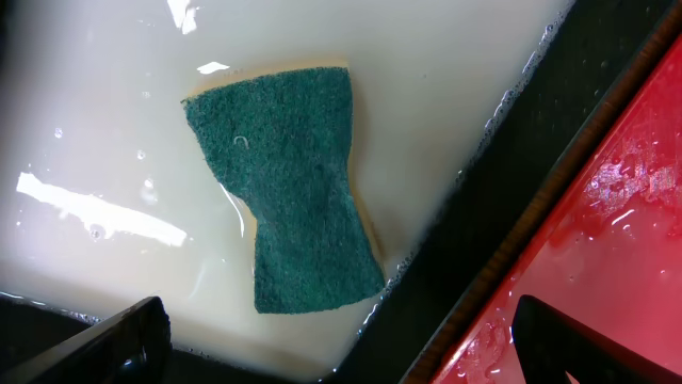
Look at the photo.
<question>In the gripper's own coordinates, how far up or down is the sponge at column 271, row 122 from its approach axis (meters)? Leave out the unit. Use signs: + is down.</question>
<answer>-0.041</answer>
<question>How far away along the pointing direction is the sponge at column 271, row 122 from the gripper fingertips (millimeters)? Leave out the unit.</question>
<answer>49</answer>
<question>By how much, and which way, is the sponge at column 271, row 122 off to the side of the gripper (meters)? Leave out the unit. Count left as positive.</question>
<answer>0.024</answer>
